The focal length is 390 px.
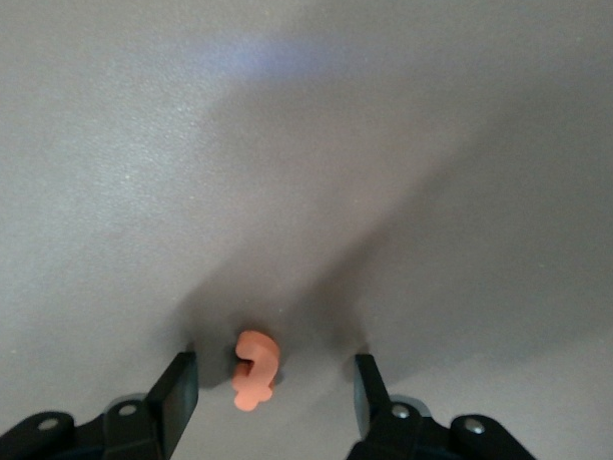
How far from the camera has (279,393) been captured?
0.514 ft

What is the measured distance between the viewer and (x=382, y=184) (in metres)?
0.132

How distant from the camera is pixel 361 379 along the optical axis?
0.134 meters

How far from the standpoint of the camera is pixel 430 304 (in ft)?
0.473

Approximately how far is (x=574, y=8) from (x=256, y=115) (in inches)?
4.00

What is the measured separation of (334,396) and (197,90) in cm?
12.6

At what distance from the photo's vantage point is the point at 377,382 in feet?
0.427

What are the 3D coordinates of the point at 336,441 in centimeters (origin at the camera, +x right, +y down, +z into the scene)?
(1.2, 9.0, 16.3)

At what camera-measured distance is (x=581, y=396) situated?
0.154 metres

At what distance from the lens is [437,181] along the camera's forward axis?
5.18 inches

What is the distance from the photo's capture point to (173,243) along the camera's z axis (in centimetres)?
14.0

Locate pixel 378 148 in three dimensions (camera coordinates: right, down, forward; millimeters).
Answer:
(24, -27, 129)

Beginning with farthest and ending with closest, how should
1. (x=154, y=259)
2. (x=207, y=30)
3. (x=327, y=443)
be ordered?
(x=327, y=443) > (x=154, y=259) > (x=207, y=30)

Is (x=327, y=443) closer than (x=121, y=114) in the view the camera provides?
No

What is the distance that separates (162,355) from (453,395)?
0.118 m

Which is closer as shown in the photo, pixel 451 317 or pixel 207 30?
pixel 207 30

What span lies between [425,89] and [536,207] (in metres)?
0.056

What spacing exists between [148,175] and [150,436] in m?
0.081

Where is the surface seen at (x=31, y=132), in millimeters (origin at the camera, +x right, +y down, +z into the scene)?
(-94, -33, 130)

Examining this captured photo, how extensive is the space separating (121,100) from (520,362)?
0.174 meters

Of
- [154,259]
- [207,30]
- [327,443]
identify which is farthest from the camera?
[327,443]

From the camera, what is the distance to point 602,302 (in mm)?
142

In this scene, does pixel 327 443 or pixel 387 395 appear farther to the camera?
pixel 327 443
